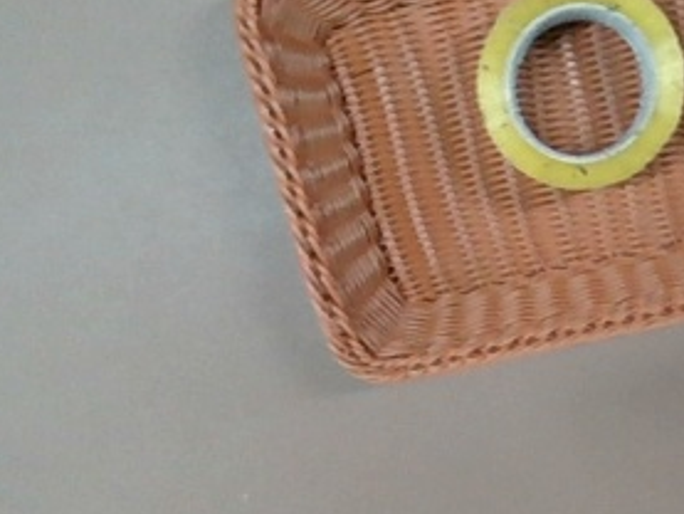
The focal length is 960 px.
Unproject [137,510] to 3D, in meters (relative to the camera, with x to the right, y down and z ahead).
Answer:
(-0.138, 0.173, 0.666)

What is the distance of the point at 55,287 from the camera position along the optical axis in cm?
66.1

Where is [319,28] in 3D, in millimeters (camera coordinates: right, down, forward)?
(-10, -132, 591)

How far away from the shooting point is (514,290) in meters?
0.586

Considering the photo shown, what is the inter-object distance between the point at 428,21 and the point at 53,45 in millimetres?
233

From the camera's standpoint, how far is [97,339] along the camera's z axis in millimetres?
658

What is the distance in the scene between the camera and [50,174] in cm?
65.3

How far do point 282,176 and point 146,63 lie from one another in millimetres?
133

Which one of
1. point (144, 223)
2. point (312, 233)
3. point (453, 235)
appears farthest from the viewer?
point (144, 223)

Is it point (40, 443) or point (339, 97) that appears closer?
point (339, 97)

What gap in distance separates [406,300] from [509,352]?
0.289 ft

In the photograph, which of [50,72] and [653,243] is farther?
[50,72]

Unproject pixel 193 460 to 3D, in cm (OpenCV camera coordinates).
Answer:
(-9.8, 13.7, 65.3)

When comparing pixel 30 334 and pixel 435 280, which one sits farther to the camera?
pixel 30 334

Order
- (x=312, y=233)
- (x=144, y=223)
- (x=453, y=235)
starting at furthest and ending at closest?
(x=144, y=223)
(x=453, y=235)
(x=312, y=233)

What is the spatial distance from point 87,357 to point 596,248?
339mm

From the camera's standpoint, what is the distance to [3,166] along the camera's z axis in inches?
25.96

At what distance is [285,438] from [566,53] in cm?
30.1

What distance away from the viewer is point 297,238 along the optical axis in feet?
1.836

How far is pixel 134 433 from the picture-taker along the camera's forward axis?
66.0cm

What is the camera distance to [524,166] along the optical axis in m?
0.531

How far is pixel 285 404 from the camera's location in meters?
0.635

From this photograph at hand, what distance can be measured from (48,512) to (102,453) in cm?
6.1
